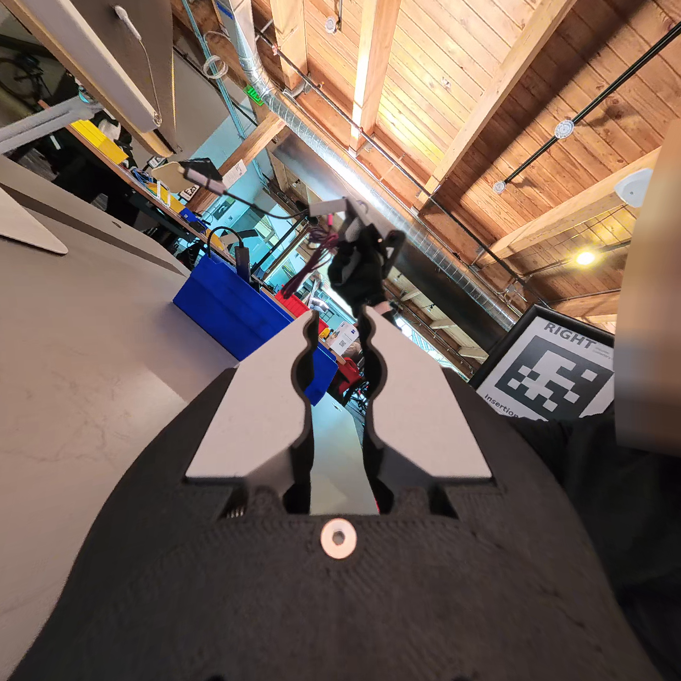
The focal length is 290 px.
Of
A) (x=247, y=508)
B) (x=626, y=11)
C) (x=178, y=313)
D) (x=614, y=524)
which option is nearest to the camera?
(x=247, y=508)

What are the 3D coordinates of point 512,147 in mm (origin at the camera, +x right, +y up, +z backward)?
(1729, 1936, -2869)

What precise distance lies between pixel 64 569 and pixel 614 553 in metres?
0.428

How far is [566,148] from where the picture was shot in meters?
2.528

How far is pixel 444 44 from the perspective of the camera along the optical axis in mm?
2550

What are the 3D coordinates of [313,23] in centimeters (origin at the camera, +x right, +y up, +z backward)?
(-31.4, 371.8, -335.2)

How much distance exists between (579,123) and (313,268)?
3098mm

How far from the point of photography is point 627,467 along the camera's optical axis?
32.2 centimetres

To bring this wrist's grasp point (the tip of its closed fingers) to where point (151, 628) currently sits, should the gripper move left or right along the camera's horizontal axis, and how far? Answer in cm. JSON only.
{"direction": "left", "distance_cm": 2.7}

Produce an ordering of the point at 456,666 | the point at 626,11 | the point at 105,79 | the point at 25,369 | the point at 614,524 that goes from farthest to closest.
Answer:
the point at 626,11, the point at 614,524, the point at 105,79, the point at 25,369, the point at 456,666

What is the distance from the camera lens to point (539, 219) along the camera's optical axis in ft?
10.554

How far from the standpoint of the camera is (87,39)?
221 mm

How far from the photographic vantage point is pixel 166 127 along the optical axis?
0.354 metres

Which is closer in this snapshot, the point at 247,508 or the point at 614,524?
the point at 247,508

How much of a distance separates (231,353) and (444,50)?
11.756 feet

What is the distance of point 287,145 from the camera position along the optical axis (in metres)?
4.421

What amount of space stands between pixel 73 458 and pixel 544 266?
478.2 cm

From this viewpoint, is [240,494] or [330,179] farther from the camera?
[330,179]

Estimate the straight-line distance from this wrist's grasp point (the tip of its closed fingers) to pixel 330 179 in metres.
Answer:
4.883

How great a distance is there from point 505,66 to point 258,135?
341.9 centimetres

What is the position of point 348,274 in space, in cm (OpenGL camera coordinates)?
(1.7, 13.3, -57.7)

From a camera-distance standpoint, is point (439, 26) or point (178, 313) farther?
point (439, 26)

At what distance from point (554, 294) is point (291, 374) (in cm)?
514.3

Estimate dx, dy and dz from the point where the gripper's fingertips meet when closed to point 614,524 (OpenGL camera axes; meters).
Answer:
(0.283, -0.206, -0.144)

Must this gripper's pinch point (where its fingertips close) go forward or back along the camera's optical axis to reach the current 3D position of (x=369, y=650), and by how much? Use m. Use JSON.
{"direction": "back", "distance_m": 0.113}

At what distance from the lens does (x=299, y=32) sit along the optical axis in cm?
347.5

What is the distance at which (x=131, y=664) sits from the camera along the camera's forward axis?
37 mm
